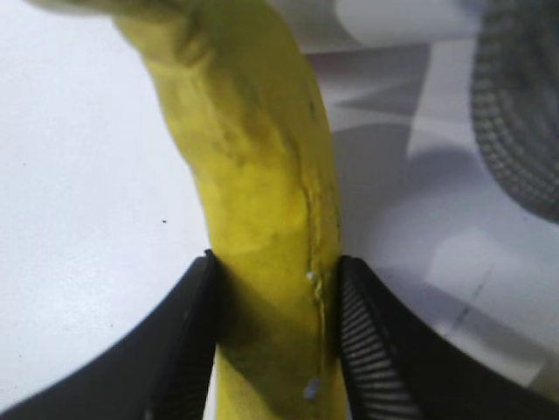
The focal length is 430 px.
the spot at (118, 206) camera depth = 16.2 centimeters
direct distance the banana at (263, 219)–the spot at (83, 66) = 10.9 centimeters
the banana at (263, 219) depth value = 9.7 centimeters
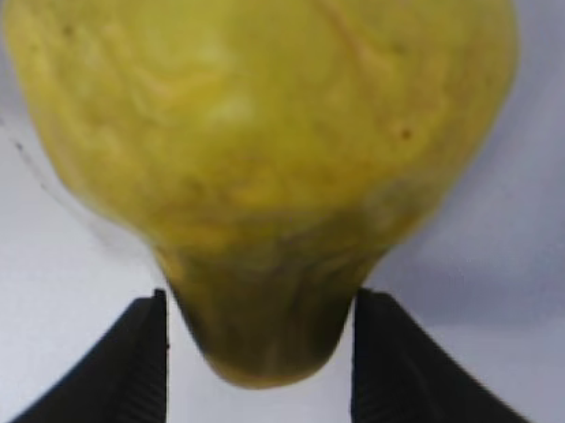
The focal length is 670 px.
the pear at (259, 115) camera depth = 8.1 centimeters
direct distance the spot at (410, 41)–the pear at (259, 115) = 2.2 centimeters
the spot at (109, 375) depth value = 8.8 centimeters
